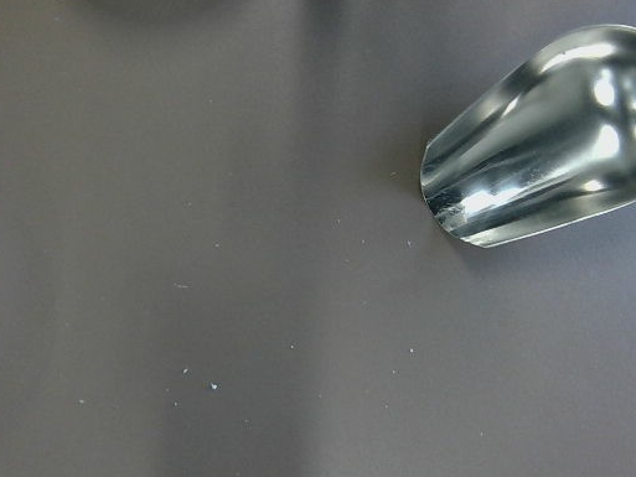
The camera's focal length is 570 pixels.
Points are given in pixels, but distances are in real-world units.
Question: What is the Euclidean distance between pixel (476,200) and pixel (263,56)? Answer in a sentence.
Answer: The Euclidean distance from pixel (476,200) to pixel (263,56) measures 0.156m.

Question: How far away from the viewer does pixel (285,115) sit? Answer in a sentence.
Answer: Looking through the camera, pixel (285,115) is about 0.348m away.

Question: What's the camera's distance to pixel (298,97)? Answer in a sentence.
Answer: From where the picture was taken, pixel (298,97) is about 0.348m away.

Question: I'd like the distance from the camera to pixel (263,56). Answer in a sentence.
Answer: Looking through the camera, pixel (263,56) is about 0.351m away.

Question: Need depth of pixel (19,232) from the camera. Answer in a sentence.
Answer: In camera coordinates, pixel (19,232) has a depth of 0.352m.

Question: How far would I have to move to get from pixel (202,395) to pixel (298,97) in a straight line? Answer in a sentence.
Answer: The direct distance between pixel (202,395) and pixel (298,97) works out to 0.188m.

